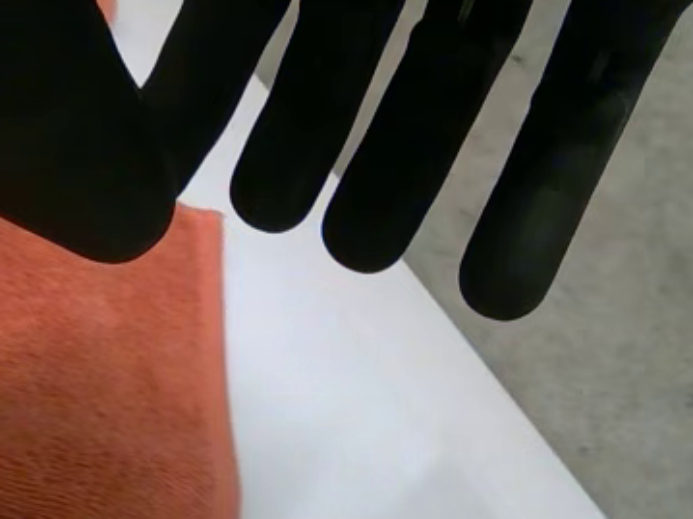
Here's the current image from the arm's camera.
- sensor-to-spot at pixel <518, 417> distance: 58.5 cm.
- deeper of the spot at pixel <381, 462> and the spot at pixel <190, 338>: The spot at pixel <381, 462>.
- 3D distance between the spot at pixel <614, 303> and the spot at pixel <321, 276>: 23.1 cm.
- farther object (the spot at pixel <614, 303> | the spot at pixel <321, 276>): The spot at pixel <614, 303>.
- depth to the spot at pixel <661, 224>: 56.0 cm.
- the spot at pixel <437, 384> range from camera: 50.9 cm.
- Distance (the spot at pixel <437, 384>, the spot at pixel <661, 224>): 20.0 cm.
